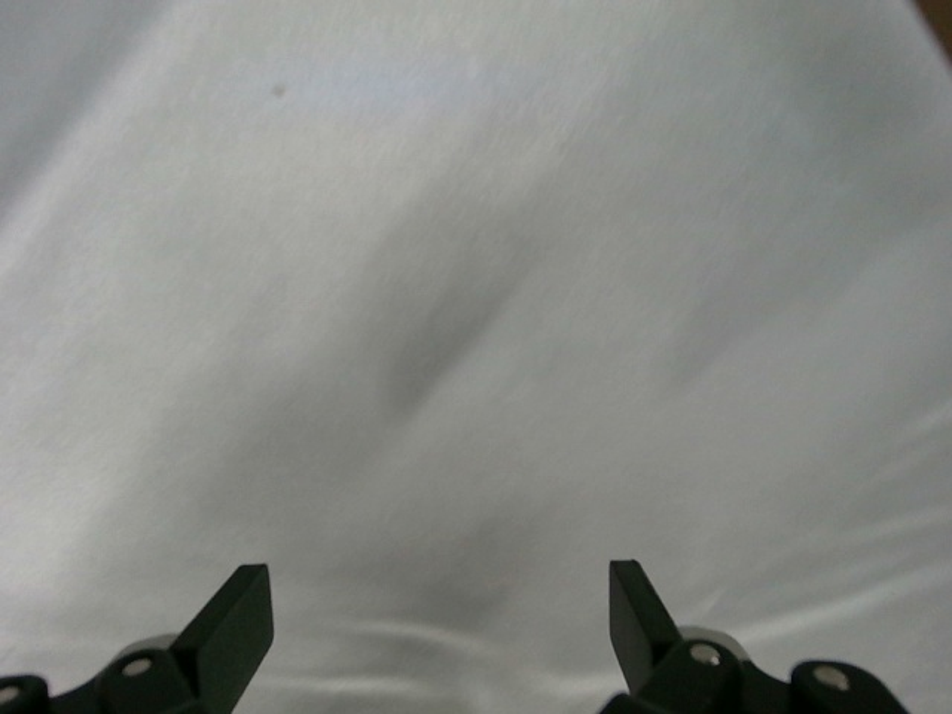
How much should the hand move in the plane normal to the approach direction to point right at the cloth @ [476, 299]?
1.0cm right, 7.6cm up

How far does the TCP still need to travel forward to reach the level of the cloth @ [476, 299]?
4.3cm

